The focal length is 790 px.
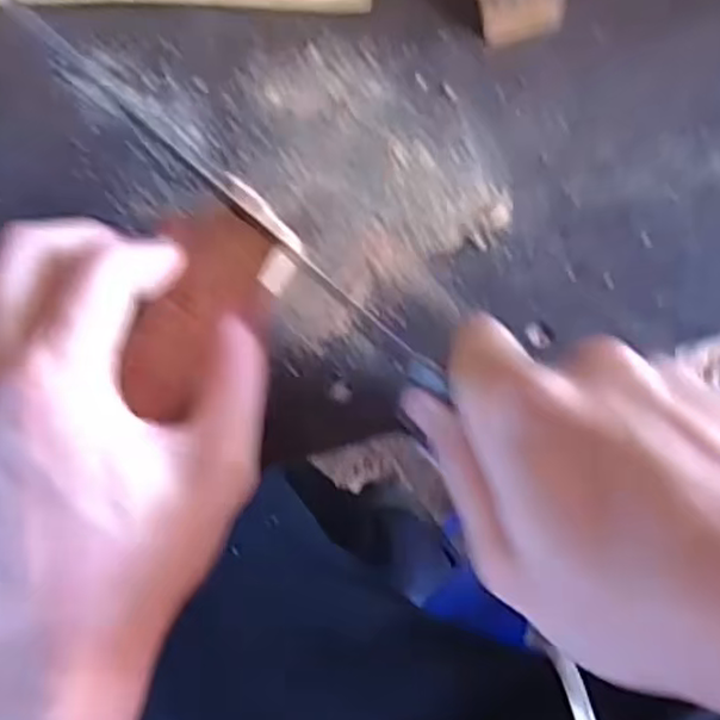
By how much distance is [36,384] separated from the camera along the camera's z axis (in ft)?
0.679

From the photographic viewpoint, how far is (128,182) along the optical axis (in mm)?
297

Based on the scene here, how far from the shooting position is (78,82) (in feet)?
1.001

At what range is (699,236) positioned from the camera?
275mm

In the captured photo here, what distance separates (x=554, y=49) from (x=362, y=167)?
7.1 centimetres

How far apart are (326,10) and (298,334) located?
110 mm

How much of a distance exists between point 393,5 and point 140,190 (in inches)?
4.21

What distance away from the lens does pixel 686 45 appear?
0.934 ft

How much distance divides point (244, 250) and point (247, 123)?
54mm

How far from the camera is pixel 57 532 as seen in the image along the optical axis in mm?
211

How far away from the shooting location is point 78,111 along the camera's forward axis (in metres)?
0.305

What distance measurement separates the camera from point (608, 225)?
0.913 ft

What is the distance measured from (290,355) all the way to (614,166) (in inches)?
4.80

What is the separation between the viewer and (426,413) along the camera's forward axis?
242 mm

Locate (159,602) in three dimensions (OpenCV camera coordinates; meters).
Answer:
(-0.061, 0.074, 0.225)

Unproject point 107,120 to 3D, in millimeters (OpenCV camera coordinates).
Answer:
(-93, -82, 303)

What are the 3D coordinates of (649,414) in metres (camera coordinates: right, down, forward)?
(0.070, 0.016, 0.202)

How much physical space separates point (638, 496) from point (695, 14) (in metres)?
0.175
